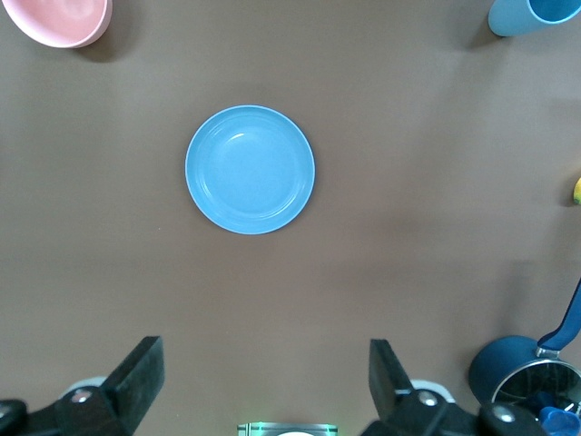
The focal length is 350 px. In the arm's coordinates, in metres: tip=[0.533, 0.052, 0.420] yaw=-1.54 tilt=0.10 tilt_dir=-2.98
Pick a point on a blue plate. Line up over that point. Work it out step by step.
Blue plate: pixel (250, 170)
Spot straight below the gripper: (280, 203)
Offset right in the picture ~ -0.046 m
Offset up in the picture ~ 0.052 m
Picture right, in the arm's axes = (cos(yaw), sin(yaw)) = (cos(-1.54), sin(-1.54)) = (0.031, -1.000)
Picture up, in the arm's axes = (-sin(yaw), cos(yaw)) = (1.000, 0.031)
Move = offset right * picture right + offset up * picture up = -0.046 * (0.031, -1.000) + 0.052 * (1.000, 0.031) = (0.051, 0.048) m
New position = tip + move = (0.533, 0.052) + (0.051, 0.048) = (0.584, 0.100) m
Distance to move = sqrt(0.051**2 + 0.048**2) = 0.070 m
Lined up before moving (within 0.02 m)? 0.070 >= 0.02, so no
